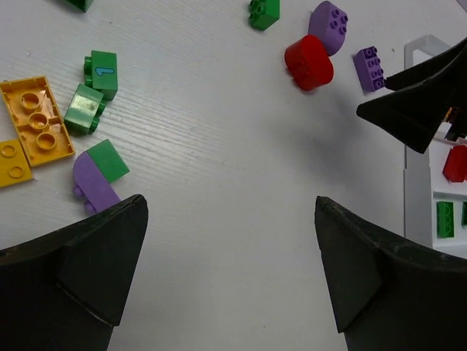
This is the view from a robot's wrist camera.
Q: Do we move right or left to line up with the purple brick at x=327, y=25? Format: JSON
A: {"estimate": "right"}
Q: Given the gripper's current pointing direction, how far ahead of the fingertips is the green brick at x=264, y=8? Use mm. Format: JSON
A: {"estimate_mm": 268}
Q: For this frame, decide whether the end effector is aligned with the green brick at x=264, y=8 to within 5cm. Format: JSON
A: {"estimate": true}
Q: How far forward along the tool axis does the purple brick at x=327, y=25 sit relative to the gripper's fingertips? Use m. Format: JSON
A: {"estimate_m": 0.29}
